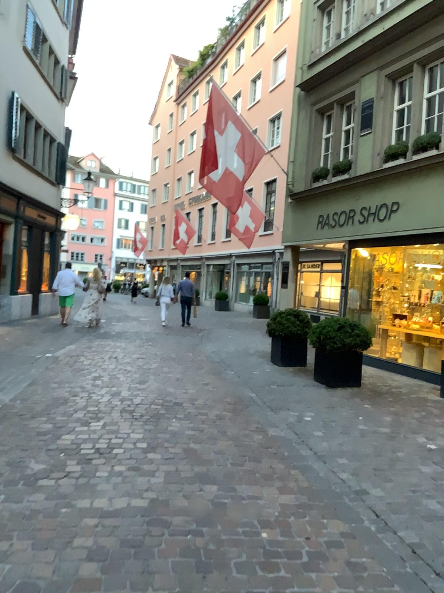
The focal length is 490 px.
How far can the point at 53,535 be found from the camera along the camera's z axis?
246 cm

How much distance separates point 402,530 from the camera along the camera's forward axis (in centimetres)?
287

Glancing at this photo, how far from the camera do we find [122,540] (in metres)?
2.46

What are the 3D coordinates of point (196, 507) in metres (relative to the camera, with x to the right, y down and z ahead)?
(-0.14, 1.27, 2.90)

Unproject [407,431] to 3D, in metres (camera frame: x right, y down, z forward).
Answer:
(1.80, 1.36, 4.78)

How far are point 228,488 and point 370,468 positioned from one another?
4.19 feet

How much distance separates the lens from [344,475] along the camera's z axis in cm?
368

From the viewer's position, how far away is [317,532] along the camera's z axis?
2.75 metres

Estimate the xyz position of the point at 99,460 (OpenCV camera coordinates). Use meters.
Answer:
(-0.86, 1.21, 3.51)

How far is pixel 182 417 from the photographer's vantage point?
473 cm

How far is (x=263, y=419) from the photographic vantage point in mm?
4867

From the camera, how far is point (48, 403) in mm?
4953

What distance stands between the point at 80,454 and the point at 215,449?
103 centimetres

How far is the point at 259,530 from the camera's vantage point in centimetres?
271
